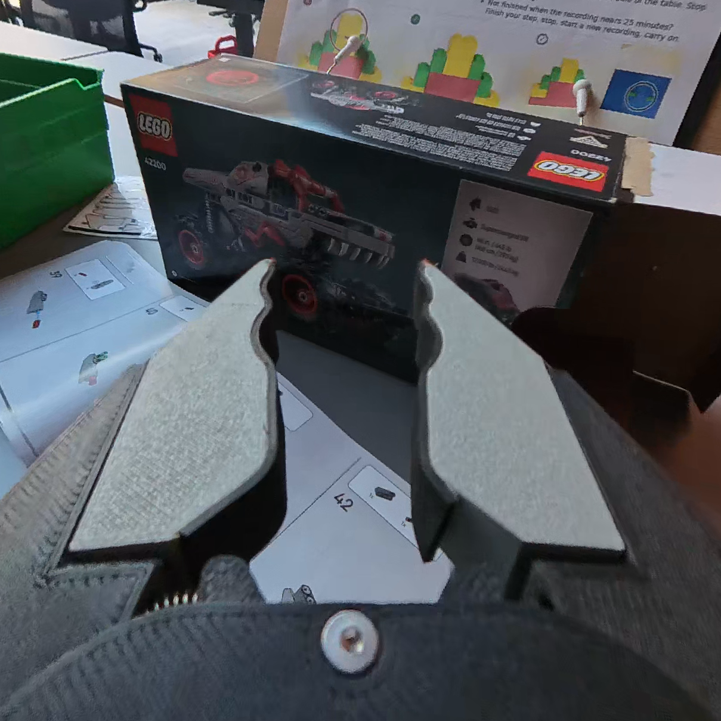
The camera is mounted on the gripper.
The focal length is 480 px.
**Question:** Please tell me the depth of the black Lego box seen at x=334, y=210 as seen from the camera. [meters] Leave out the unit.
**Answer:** 0.239

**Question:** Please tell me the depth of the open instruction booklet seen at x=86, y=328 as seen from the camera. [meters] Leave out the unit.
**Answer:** 0.299

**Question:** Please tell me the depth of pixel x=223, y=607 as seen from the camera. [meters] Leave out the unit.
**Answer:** 0.056

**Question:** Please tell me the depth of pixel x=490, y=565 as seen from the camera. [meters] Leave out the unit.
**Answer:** 0.069

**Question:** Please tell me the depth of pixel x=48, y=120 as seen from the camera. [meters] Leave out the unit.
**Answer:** 0.358

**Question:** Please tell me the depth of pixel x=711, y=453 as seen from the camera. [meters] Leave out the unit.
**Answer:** 0.279

